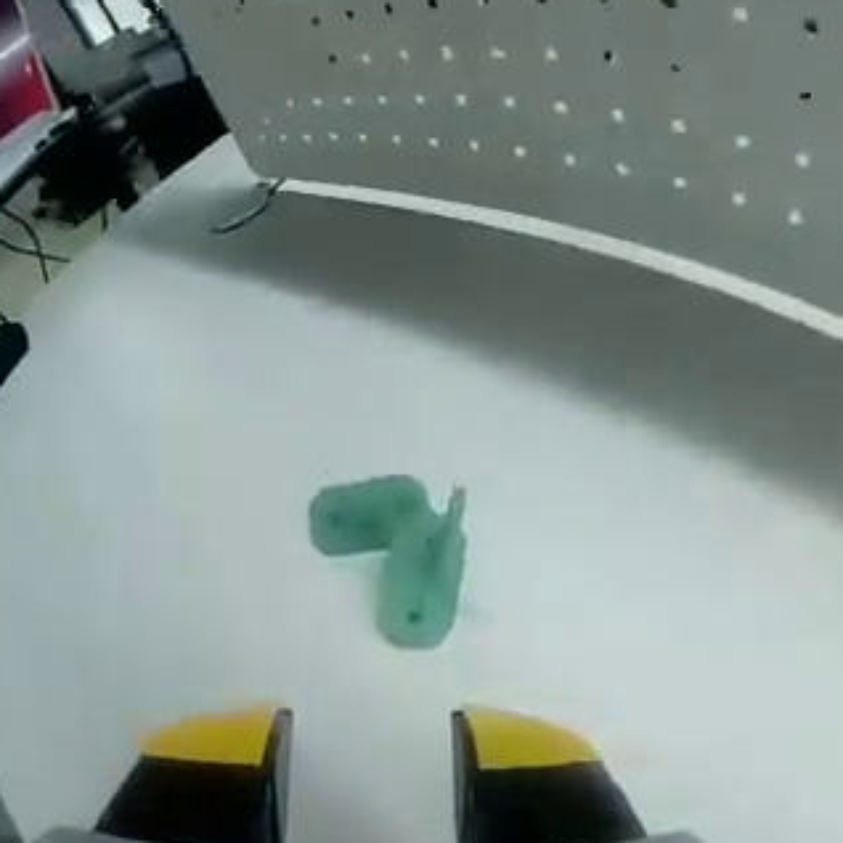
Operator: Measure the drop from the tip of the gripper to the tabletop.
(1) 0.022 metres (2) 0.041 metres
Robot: (2)
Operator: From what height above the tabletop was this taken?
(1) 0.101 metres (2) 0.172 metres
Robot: (2)
